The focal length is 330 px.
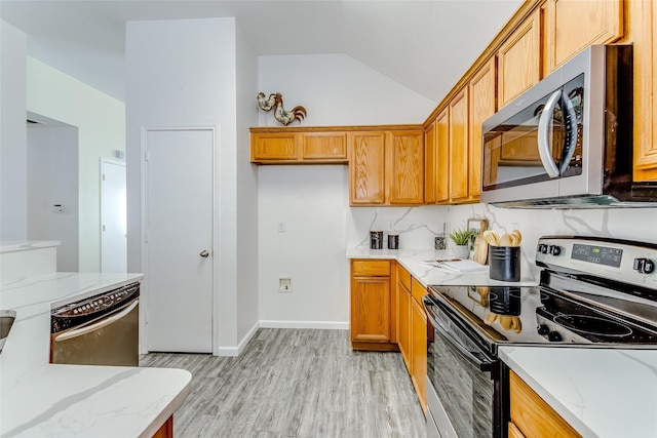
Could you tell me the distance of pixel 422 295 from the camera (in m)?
1.95

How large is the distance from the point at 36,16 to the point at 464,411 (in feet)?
14.4

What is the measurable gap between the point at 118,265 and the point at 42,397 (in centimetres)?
507

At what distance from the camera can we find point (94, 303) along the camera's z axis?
1.43m

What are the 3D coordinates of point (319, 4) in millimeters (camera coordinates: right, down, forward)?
(-73, -1802, 2768)

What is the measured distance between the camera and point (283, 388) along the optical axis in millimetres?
2396

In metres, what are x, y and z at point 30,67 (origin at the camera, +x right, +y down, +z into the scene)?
(-3.40, -1.73, 3.76)

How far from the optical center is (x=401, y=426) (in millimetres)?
1957

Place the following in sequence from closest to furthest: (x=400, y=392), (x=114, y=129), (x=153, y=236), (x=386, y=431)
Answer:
(x=386, y=431)
(x=400, y=392)
(x=153, y=236)
(x=114, y=129)

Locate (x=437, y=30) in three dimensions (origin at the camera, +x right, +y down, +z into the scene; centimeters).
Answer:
(80, -138, 241)

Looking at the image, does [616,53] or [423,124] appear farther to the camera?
[423,124]

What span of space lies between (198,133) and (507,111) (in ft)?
8.31

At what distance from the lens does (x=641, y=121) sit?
89cm

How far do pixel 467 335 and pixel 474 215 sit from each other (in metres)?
1.91

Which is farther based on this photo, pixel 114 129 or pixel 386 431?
pixel 114 129

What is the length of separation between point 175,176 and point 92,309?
182 cm

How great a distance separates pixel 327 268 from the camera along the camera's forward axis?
3.64m

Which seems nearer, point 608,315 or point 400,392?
point 608,315

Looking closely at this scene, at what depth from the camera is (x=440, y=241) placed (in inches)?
134

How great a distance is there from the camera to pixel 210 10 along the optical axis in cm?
286

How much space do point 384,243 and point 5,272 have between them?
2932 mm

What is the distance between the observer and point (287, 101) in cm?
365

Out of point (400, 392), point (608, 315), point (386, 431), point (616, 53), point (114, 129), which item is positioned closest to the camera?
point (616, 53)
